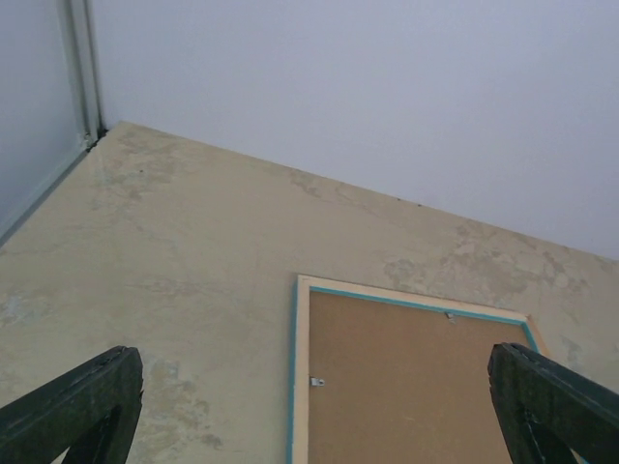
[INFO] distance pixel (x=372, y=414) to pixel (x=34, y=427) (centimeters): 36
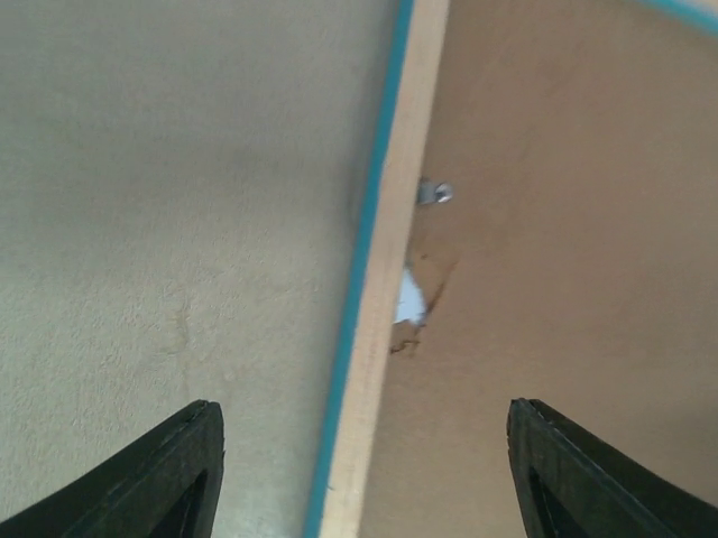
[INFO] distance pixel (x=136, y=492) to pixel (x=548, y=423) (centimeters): 7
